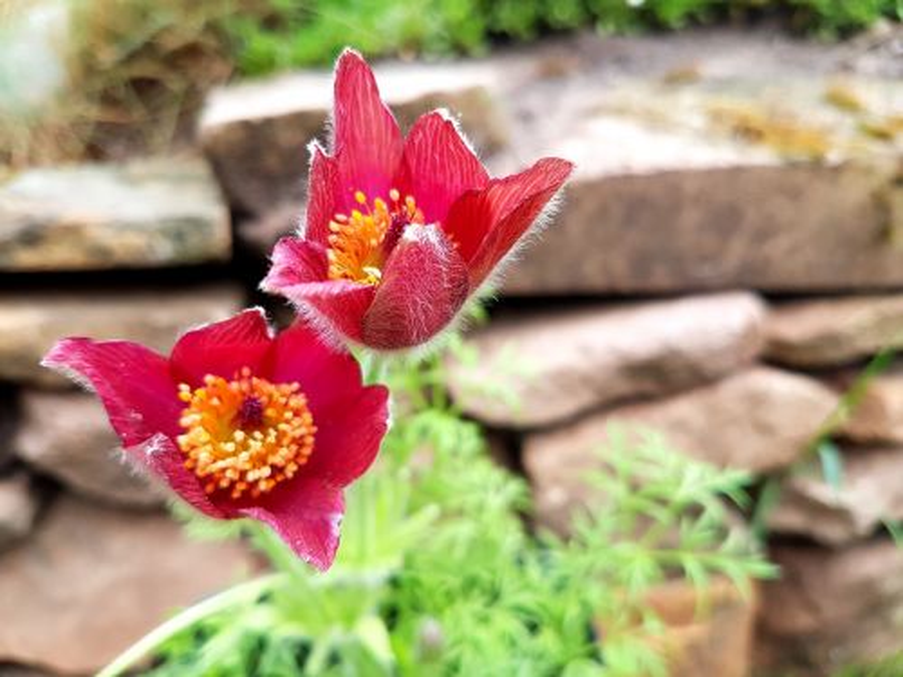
> From this photo, how wide is the flower center at pixel <244, 432> in inches? No need to be exact. Use a full sentence.
Side to side, the width of the flower center at pixel <244, 432> is about 1 inch.
